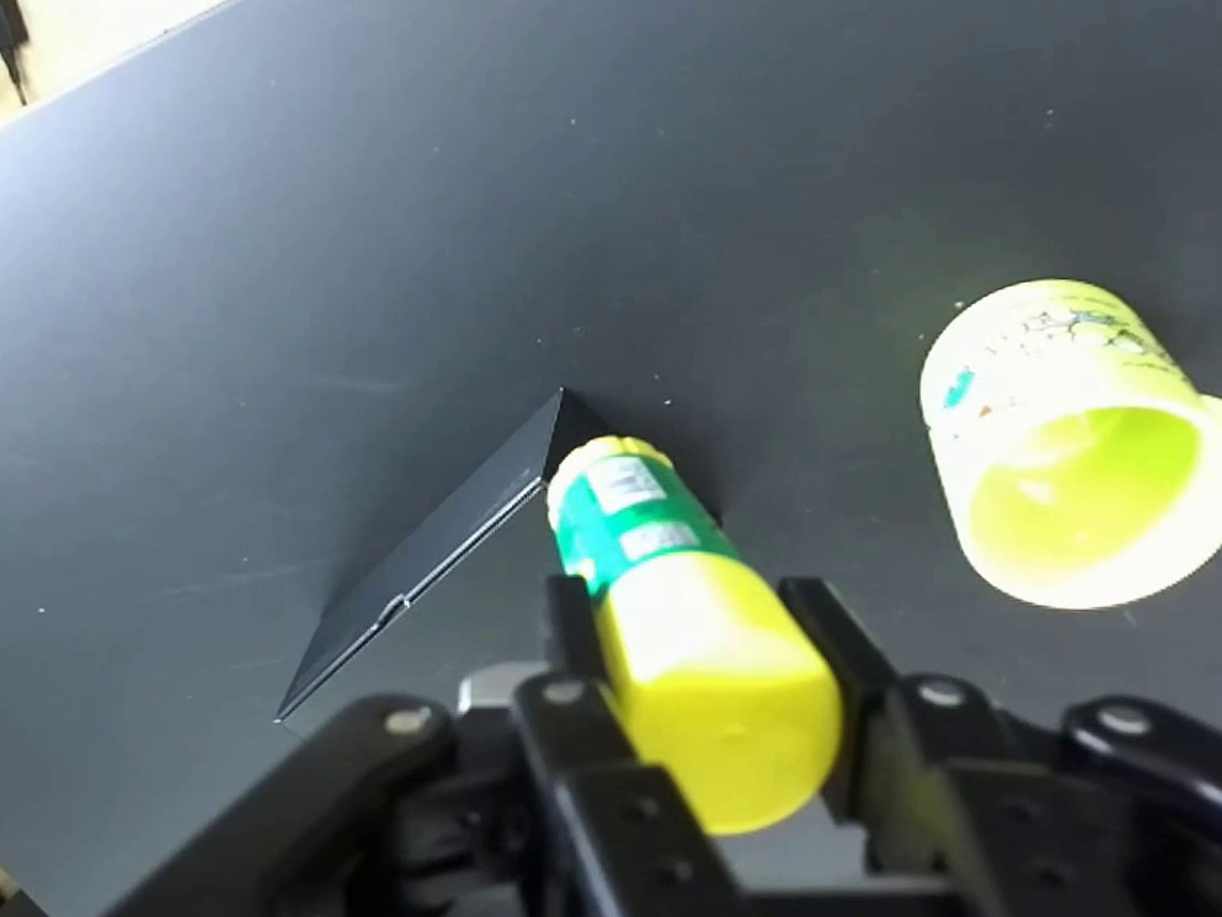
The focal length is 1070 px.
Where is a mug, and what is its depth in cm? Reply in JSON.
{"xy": [1049, 387], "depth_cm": 35.0}
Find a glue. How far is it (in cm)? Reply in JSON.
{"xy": [691, 629], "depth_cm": 14.4}
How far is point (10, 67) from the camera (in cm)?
125.9
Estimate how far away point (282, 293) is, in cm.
47.2
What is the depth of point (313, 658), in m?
0.545
